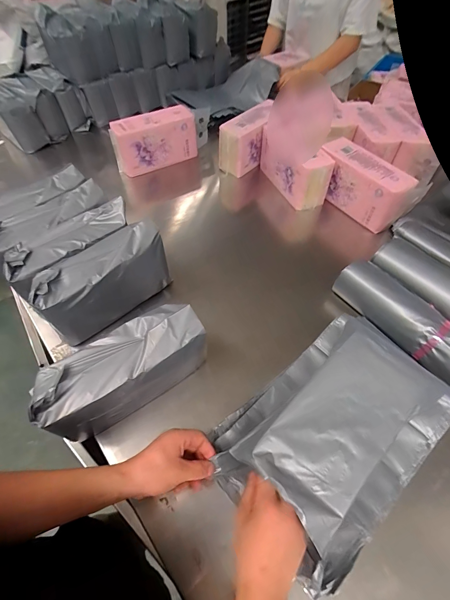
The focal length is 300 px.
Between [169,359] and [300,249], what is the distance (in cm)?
62.0

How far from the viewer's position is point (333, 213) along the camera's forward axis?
0.89m

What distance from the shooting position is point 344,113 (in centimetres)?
96.0

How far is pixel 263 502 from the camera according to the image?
0.36 meters

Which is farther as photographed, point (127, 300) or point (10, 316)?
point (10, 316)

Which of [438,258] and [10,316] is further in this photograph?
[10,316]

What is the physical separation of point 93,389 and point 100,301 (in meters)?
0.19

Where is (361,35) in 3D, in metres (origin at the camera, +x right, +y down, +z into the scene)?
(0.603, -1.170, 1.345)

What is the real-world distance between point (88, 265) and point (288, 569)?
521mm

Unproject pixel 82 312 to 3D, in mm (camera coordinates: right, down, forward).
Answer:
(-257, 22, 546)

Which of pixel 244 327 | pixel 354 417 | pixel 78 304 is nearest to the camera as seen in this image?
pixel 354 417

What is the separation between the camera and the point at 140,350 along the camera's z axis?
0.46 meters

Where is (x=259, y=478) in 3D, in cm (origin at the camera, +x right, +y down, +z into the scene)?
(4.3, 22.3, 38.1)

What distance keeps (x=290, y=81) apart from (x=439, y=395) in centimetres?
145.5

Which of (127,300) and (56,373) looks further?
(127,300)

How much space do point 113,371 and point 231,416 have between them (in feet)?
0.68

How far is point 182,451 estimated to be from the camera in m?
0.42

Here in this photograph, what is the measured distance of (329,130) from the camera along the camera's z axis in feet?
3.10

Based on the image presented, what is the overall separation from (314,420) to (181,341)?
0.22 m

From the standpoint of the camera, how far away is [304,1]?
1.41m

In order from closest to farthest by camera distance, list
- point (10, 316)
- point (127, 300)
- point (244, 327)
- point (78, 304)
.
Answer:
point (78, 304)
point (127, 300)
point (244, 327)
point (10, 316)

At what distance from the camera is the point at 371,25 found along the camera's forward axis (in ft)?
4.45

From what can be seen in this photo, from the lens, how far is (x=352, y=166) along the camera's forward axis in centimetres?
77.8
